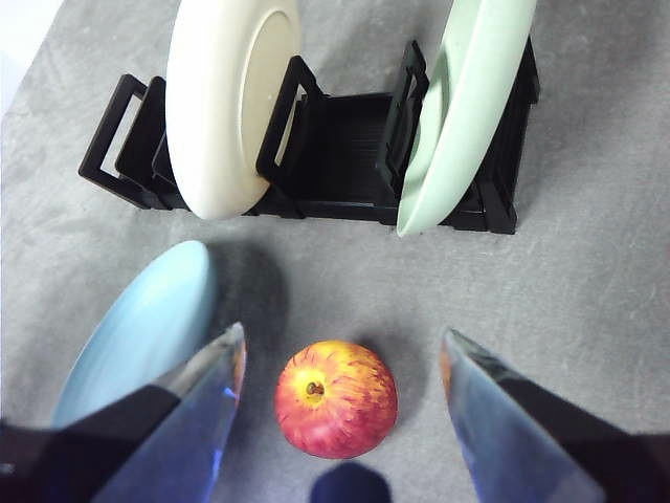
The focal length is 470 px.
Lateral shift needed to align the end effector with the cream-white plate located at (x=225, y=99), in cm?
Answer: Left: 7.0 centimeters
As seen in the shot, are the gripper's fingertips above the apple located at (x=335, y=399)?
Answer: Yes
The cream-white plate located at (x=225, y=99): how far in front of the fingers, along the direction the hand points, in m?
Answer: 0.181 meters
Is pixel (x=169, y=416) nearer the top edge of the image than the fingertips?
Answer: No
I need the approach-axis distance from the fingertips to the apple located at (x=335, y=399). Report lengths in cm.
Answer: 10.5 centimeters
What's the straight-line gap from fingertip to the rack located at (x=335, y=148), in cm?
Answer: 31.0 centimeters
